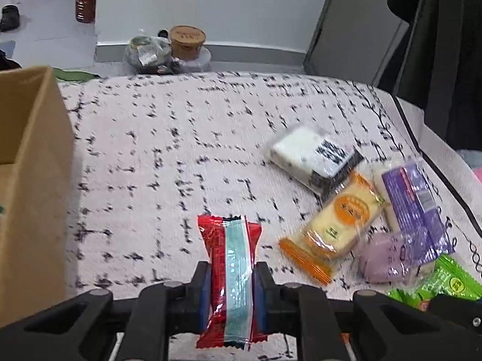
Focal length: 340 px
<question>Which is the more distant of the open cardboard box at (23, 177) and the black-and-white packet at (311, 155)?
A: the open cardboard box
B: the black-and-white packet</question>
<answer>B: the black-and-white packet</answer>
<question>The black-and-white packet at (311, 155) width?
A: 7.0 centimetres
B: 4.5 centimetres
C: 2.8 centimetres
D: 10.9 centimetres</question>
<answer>A: 7.0 centimetres</answer>
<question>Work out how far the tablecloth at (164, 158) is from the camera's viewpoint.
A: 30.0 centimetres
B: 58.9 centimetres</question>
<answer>A: 30.0 centimetres</answer>
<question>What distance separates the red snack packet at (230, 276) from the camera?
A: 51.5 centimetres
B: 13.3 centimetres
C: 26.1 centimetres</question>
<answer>B: 13.3 centimetres</answer>
